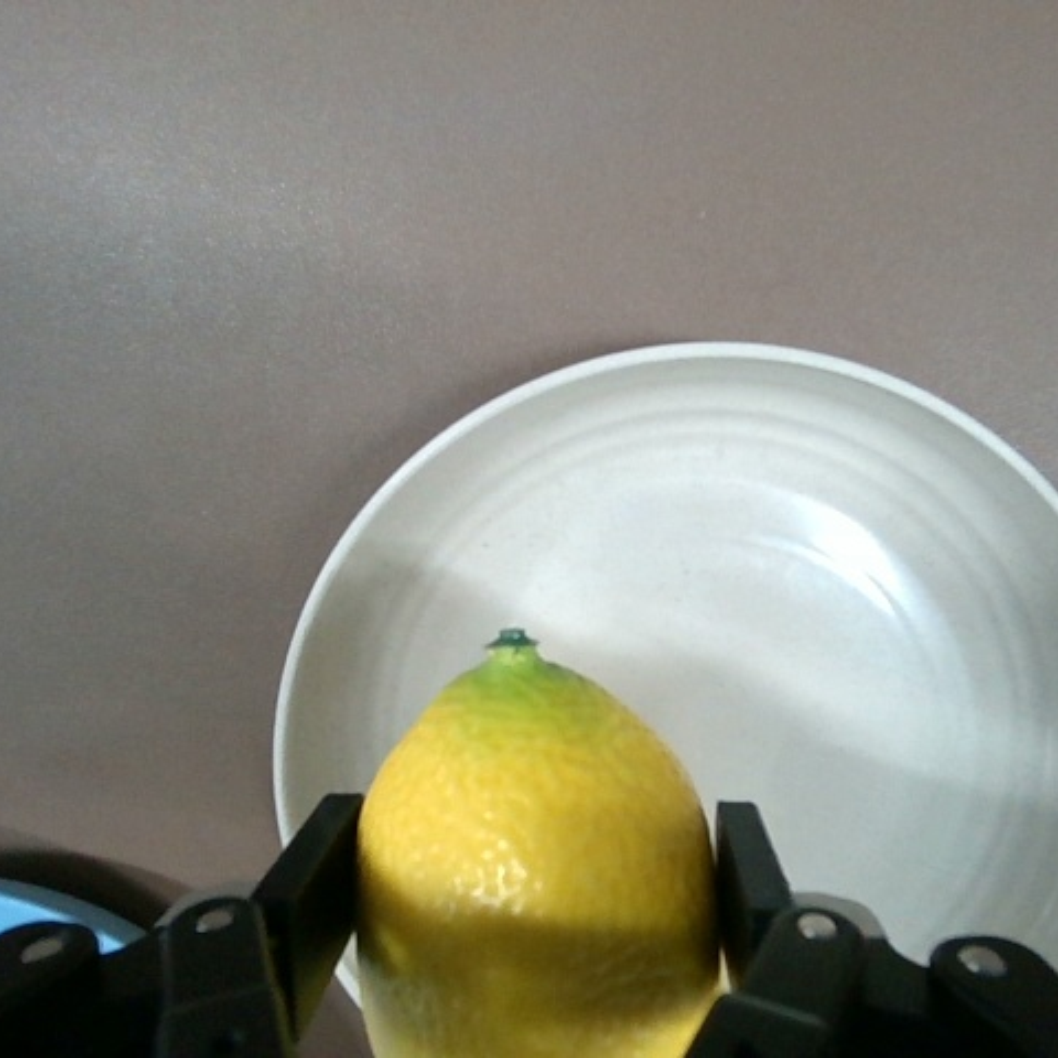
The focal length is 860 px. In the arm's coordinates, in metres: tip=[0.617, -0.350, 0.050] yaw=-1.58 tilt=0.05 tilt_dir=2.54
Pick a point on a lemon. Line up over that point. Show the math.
Lemon: pixel (536, 849)
Going straight down, the gripper lands at: (539, 861)
Gap right in the image ≈ 0.004 m
Gap up in the image ≈ 0.023 m
Image right, in the arm's axes = (cos(yaw), sin(yaw)) = (cos(-1.58), sin(-1.58)) = (-0.009, -1.000)
Image up, in the arm's axes = (-sin(yaw), cos(yaw)) = (1.000, -0.009)
Move = gap right · image right + gap up · image up = 0.004 · (-0.009, -1.000) + 0.023 · (1.000, -0.009) = (0.023, -0.004) m
New position = tip + move = (0.617, -0.350) + (0.023, -0.004) = (0.640, -0.354) m
Distance to move = √(0.023² + (-0.004)²) = 0.023 m
Lined up before moving (within 0.02 m)? 0.023 ≥ 0.02, so no
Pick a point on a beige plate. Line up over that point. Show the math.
Beige plate: pixel (873, 574)
Going straight down, the gripper lands at: (539, 861)
Gap right in the image ≈ 0.077 m
Gap up in the image ≈ 0.048 m
Image right, in the arm's axes = (cos(yaw), sin(yaw)) = (cos(-1.58), sin(-1.58)) = (-0.009, -1.000)
Image up, in the arm's axes = (-sin(yaw), cos(yaw)) = (1.000, -0.009)
Move = gap right · image right + gap up · image up = 0.077 · (-0.009, -1.000) + 0.048 · (1.000, -0.009) = (0.047, -0.077) m
New position = tip + move = (0.617, -0.350) + (0.047, -0.077) = (0.664, -0.427) m
Distance to move = √(0.047² + (-0.077)²) = 0.090 m
Lined up before moving (within 0.02 m)? 0.090 ≥ 0.02, so no
